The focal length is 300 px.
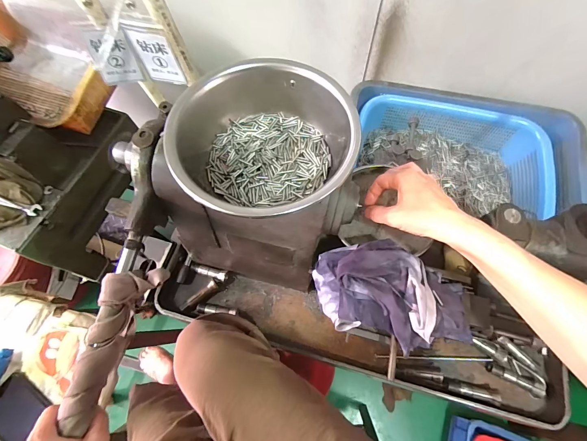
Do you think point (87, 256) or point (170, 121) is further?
point (87, 256)

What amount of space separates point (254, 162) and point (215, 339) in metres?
0.245

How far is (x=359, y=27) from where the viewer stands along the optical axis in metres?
0.623

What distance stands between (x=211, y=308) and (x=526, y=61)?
75.3cm

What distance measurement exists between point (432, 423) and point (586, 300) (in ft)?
3.456

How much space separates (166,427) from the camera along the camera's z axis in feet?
1.638

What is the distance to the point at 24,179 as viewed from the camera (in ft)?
1.990

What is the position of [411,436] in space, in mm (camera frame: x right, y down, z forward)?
(408, 744, 1037)

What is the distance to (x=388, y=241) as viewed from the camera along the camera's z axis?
1.204 ft

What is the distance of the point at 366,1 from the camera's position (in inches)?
22.59

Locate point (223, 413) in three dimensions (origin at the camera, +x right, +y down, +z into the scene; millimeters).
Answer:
(-85, 234, 367)

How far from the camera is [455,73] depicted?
640mm

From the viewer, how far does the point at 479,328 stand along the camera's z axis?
34.6 centimetres

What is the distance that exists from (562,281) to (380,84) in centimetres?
46.9

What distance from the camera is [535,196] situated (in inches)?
21.10

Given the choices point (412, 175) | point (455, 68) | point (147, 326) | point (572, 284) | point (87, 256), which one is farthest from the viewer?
point (147, 326)

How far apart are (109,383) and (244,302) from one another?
260 mm

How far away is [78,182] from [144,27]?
39.5cm

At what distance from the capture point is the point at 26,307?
573 millimetres

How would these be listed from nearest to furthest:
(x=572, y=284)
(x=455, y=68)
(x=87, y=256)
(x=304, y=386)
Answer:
(x=572, y=284) < (x=304, y=386) < (x=455, y=68) < (x=87, y=256)

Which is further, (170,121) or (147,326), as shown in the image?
(147,326)

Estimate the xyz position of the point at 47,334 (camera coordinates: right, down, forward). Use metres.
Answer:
(-0.445, 0.207, 0.545)

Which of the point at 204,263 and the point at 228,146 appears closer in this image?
the point at 228,146
